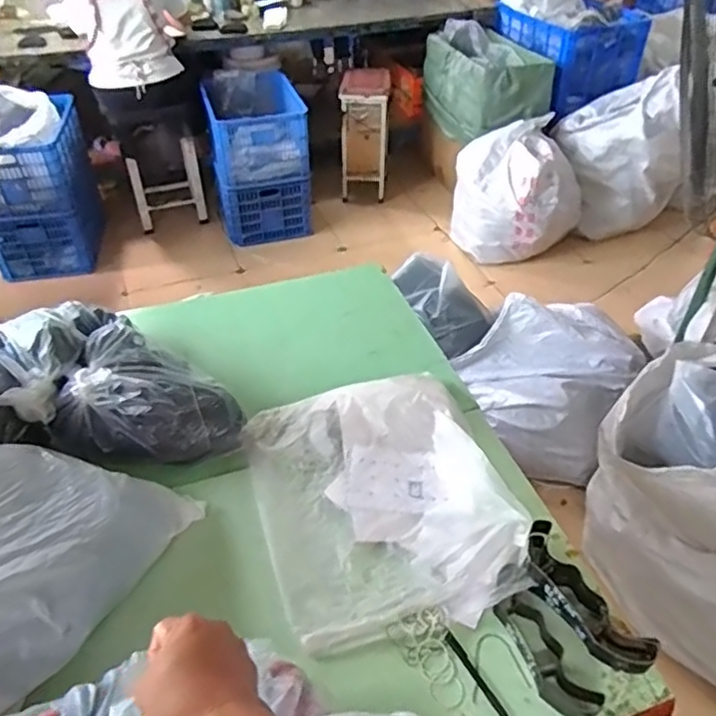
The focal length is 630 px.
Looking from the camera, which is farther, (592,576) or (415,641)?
(592,576)

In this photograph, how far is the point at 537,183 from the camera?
2.566 m

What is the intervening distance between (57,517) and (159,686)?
0.447 metres

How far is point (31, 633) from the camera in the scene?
703 millimetres

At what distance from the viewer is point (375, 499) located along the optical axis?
3.171ft

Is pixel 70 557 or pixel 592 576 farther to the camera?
pixel 592 576

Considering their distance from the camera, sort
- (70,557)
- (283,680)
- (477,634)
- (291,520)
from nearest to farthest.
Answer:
(283,680)
(70,557)
(477,634)
(291,520)

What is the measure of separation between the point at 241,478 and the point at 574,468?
3.933 feet

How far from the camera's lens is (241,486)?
1.013 meters

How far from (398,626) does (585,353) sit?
53.06 inches

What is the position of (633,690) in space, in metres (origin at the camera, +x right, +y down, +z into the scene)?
(0.343, 0.414, 0.781)

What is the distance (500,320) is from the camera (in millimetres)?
1998

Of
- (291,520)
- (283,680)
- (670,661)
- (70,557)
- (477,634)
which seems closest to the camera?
(283,680)

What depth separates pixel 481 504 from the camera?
951 millimetres

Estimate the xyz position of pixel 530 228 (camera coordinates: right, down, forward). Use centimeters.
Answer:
(72.9, -54.7, 266.5)

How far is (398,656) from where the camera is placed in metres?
0.805

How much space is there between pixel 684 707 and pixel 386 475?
3.380ft

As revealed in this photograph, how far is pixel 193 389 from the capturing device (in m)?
1.020

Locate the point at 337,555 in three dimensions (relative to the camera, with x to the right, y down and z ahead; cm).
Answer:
(-3.0, 28.9, 91.5)

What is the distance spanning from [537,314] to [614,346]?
10.00 inches

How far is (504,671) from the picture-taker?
0.793 meters

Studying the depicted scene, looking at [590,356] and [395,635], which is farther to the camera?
[590,356]

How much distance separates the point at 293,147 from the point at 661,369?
6.170 ft
